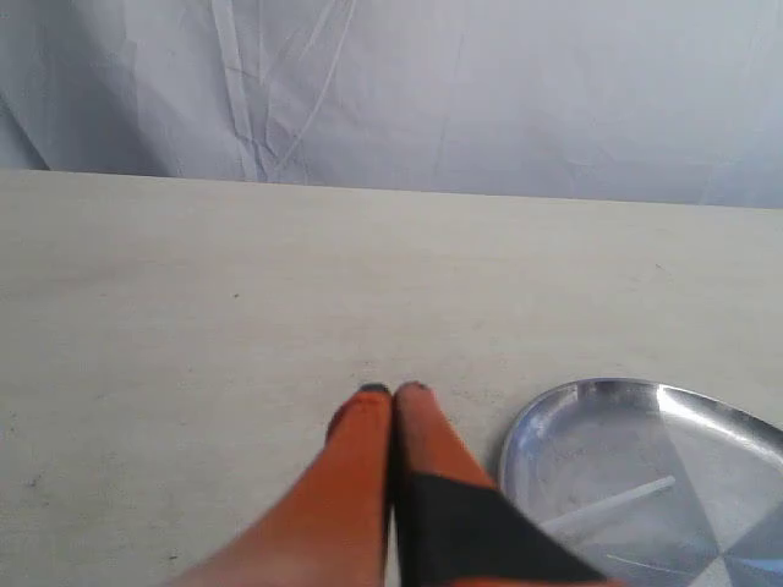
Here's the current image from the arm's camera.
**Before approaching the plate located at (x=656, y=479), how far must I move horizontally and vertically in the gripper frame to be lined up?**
Right: 16.3 cm and down: 18.4 cm.

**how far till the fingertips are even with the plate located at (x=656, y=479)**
20.4 cm.

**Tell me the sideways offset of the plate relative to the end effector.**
Right: 16.3 cm.

